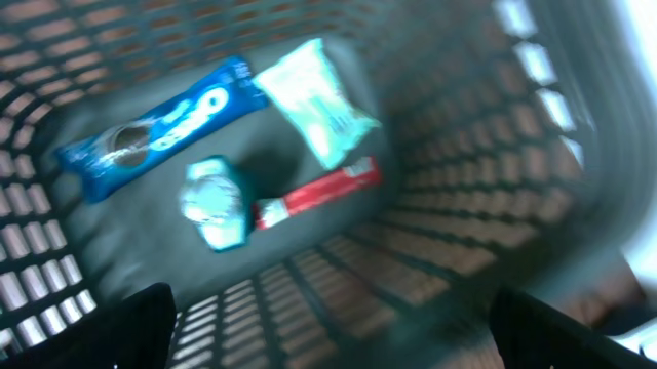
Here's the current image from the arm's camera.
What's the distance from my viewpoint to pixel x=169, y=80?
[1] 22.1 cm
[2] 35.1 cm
[2]
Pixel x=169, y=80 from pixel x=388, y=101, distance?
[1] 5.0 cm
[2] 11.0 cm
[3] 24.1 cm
[3]
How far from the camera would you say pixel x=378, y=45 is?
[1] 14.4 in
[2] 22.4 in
[1]
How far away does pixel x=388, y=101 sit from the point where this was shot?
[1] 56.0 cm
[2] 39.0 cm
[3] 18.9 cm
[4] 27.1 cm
[2]
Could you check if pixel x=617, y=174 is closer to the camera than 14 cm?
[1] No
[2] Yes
[1]
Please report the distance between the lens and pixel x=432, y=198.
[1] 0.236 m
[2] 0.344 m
[2]
